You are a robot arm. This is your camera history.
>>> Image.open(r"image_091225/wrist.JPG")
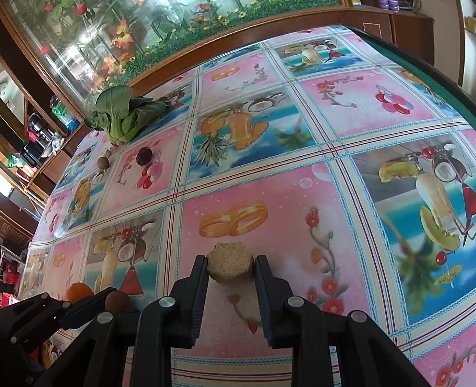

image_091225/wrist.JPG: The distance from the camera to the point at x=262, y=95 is 24cm.
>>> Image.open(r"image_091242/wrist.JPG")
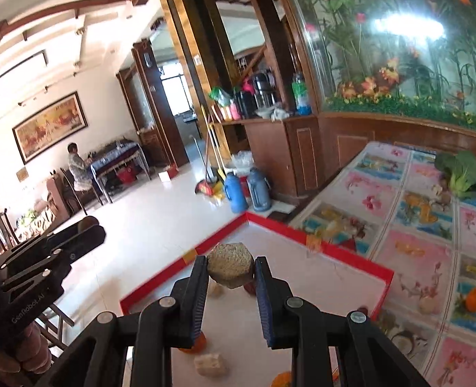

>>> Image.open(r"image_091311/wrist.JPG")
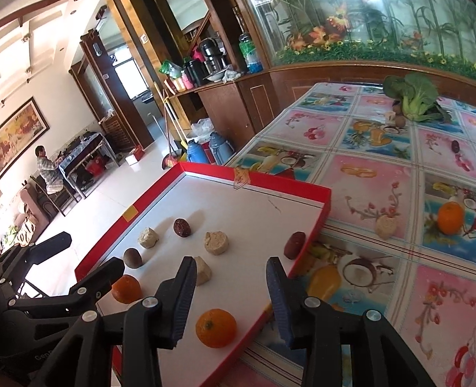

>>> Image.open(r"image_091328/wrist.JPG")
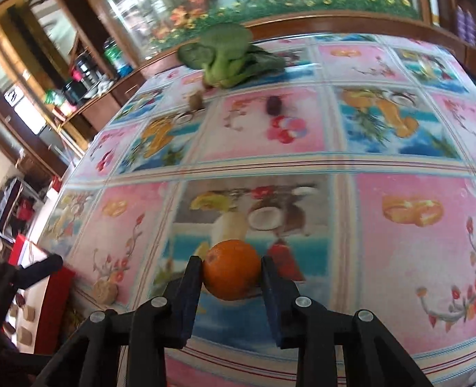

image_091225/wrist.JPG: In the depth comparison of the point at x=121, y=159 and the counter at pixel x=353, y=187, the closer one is the counter at pixel x=353, y=187.
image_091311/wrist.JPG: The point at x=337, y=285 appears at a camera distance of 15cm.
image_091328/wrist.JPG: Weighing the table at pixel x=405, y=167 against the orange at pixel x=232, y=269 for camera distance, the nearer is the orange.
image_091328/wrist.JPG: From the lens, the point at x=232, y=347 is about 10cm away.
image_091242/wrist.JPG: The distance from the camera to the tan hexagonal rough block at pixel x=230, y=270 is 11cm.
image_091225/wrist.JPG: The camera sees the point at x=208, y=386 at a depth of 8cm.
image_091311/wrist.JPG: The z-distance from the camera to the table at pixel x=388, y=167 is 23cm.
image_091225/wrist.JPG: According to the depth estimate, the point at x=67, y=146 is 104cm from the camera.
